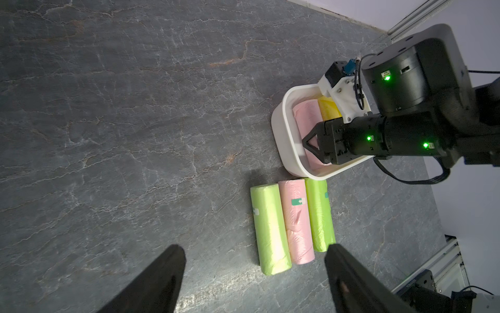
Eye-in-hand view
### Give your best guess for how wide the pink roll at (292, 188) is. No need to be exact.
I'd put it at 5 cm.

